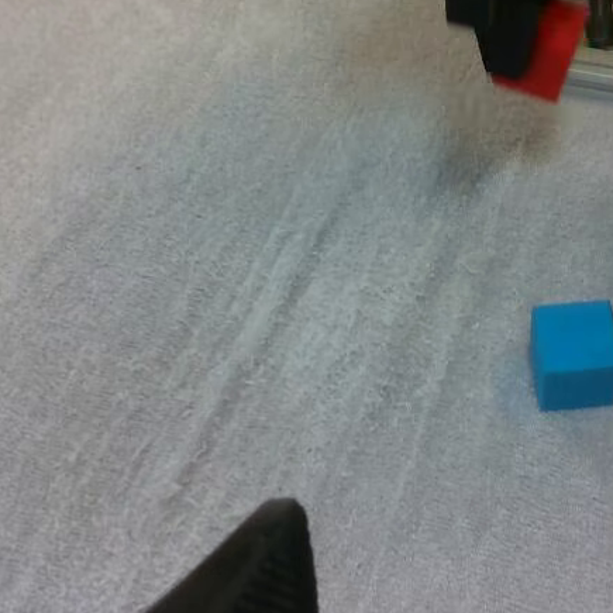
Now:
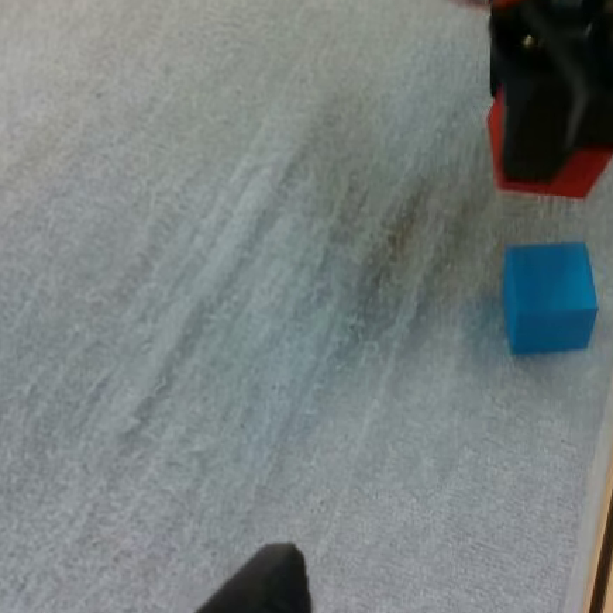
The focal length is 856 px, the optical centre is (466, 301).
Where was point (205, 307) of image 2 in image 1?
[242, 372]
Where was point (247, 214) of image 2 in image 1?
[281, 280]
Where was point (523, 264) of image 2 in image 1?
[550, 324]
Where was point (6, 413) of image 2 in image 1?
[53, 481]
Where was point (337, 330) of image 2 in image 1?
[370, 391]
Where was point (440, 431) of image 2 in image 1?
[473, 491]
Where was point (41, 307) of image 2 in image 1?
[85, 376]
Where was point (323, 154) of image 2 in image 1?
[353, 218]
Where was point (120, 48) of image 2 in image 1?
[157, 122]
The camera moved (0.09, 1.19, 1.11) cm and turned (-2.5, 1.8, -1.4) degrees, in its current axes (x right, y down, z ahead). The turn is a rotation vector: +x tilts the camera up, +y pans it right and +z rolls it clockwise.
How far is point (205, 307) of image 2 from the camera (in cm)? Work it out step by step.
Match in image 1: (242, 372)
Lens distortion: small
With the camera's turn undone = (242, 372) rotated by (2.5, -1.8, 1.4) degrees = (212, 329)
Parallax in y = 329 - 307 = 22 px
Pixels from centre = 329 - 301 = 28 px
Depth = (focal length * move down - pixels from centre * move ahead) / parallax = (856 * 1.19 - 28 * 1.11) / 22 = (1018.64 - 31.08) / 22 = 987.56 / 22 = 44.9 cm
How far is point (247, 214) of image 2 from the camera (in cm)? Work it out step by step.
Match in image 1: (281, 280)
Lens distortion: small
With the camera's turn undone = (281, 280) rotated by (2.5, -1.8, 1.4) degrees = (253, 237)
Parallax in y = 237 - 214 = 23 px
Pixels from centre = 237 - 301 = -64 px
Depth = (focal length * move down - pixels from centre * move ahead) / parallax = (856 * 1.19 - (-64) * 1.11) / 23 = (1018.64 - (-71.04)) / 23 = 1089.68 / 23 = 47.4 cm
